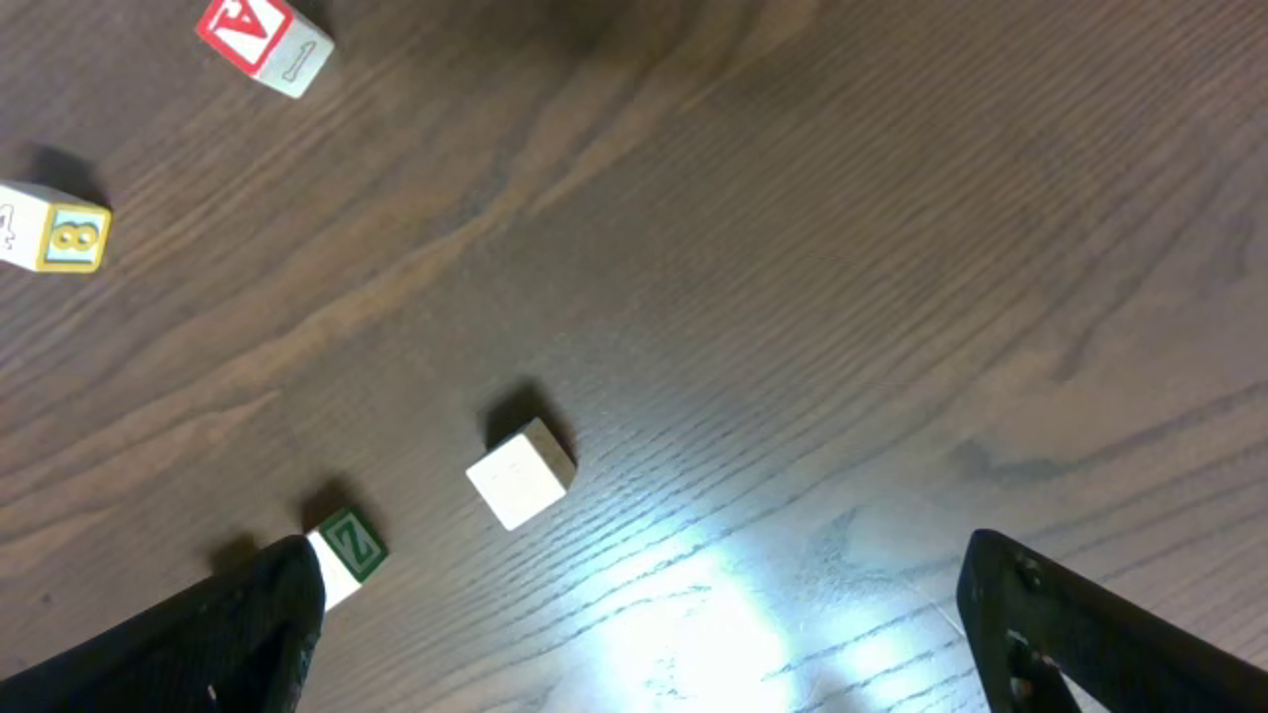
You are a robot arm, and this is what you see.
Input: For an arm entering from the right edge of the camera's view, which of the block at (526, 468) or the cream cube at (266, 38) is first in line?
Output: the block
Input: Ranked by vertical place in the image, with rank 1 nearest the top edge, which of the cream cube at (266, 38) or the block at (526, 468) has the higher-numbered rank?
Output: the block
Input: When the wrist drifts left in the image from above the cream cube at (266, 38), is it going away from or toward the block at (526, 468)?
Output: away from
